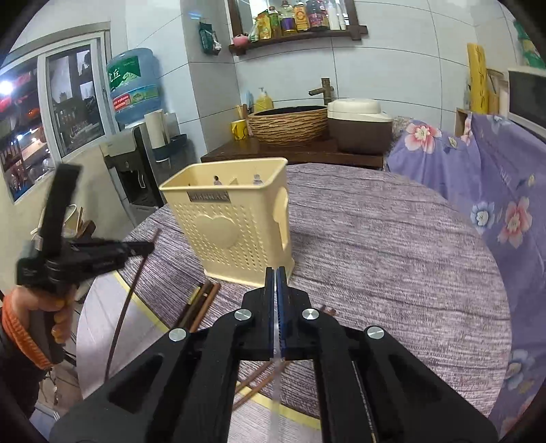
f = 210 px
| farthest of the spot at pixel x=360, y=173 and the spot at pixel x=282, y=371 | The spot at pixel x=360, y=173. |
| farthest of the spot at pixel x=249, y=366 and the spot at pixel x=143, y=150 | The spot at pixel x=143, y=150. |
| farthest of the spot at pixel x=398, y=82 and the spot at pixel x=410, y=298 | The spot at pixel x=398, y=82. |
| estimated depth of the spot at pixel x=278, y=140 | 31.0 inches. |
